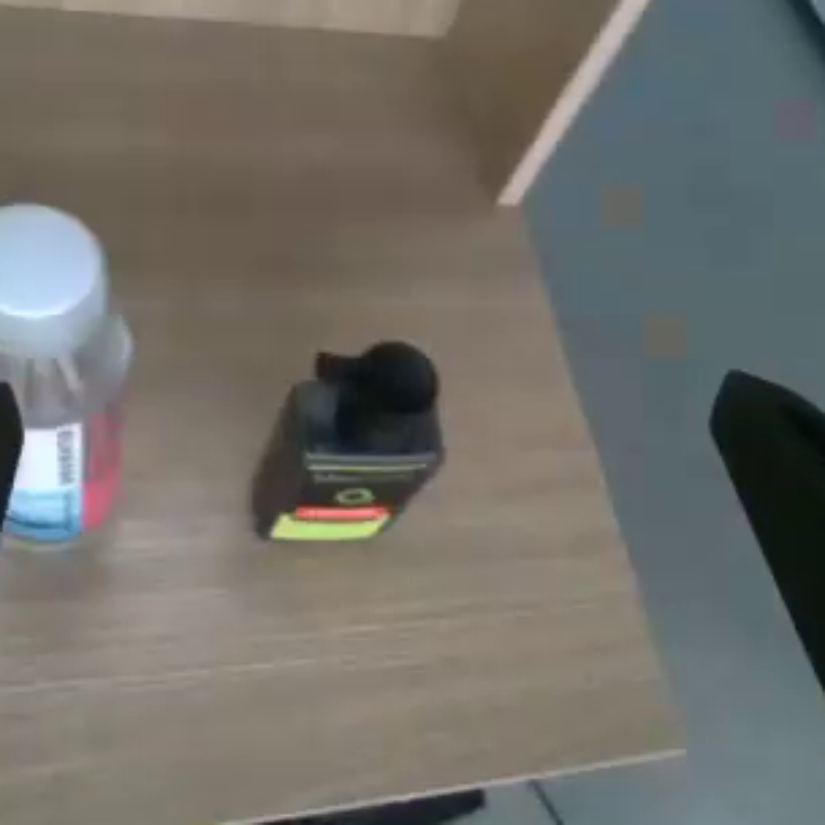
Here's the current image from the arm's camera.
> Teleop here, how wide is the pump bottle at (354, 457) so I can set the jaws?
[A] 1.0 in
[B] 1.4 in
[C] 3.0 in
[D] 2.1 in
[C]
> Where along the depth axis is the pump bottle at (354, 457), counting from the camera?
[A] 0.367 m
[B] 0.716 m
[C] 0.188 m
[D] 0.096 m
[A]
